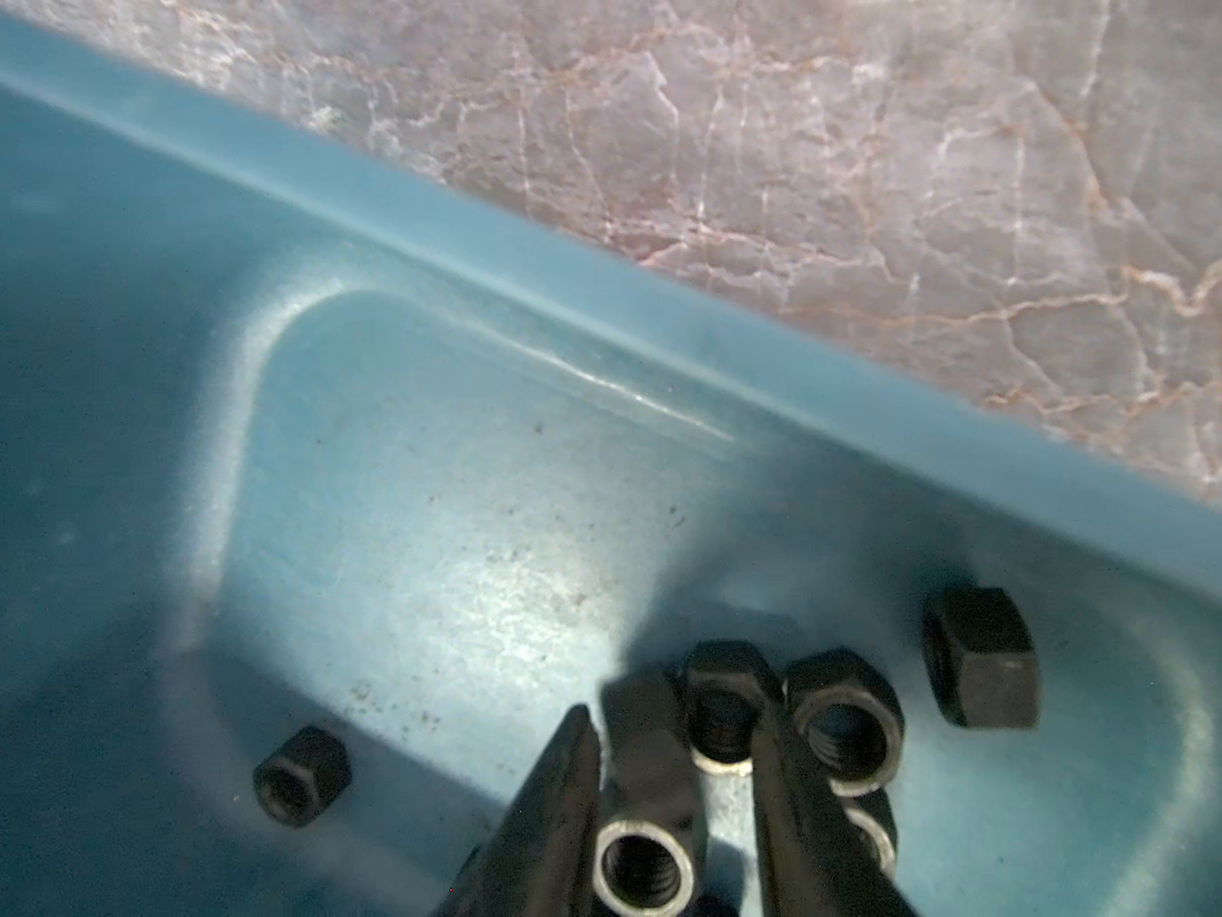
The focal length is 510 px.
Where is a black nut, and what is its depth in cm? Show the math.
Pixel: (303, 775)
Endpoints: (278, 748), (327, 805)
Apparent size = √((327 − 278)² + (805 − 748)²) = 75 px
Real size ≈ 1.7 cm
Depth = focal length × real size / apparent size = 510 × 1.7 / 75 = 11.6 cm
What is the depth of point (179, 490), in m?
0.114
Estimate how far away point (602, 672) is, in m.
0.110
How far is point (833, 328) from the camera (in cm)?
9.6
